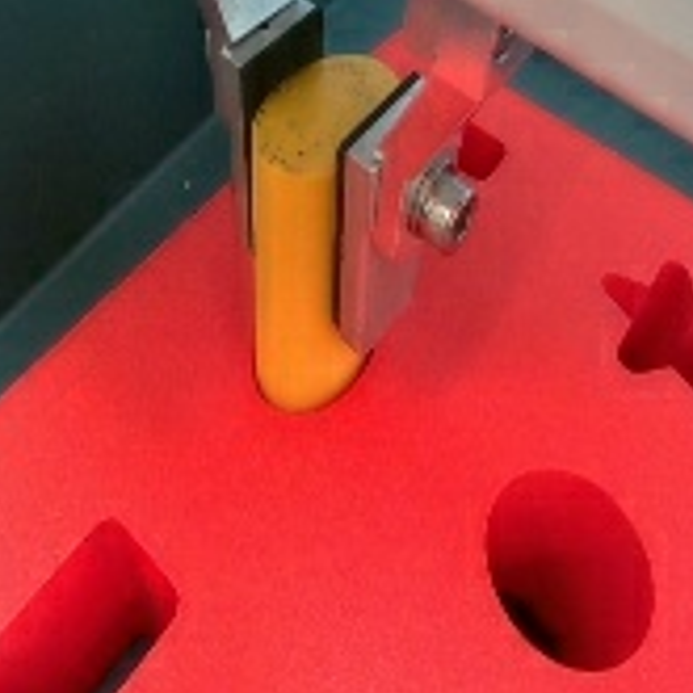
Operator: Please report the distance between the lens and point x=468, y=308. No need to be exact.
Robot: Roughly 17 centimeters.
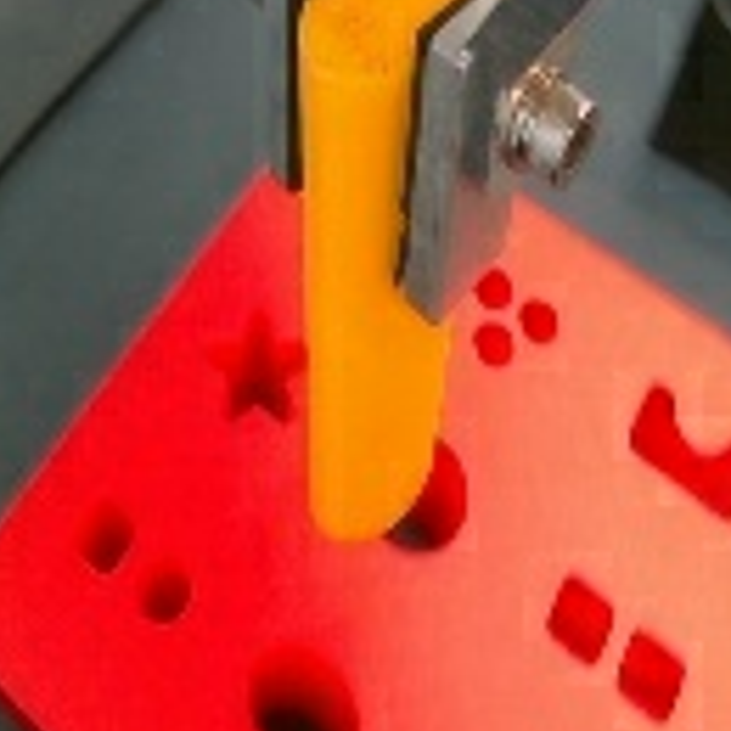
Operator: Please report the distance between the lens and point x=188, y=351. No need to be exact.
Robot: Roughly 32 centimeters.
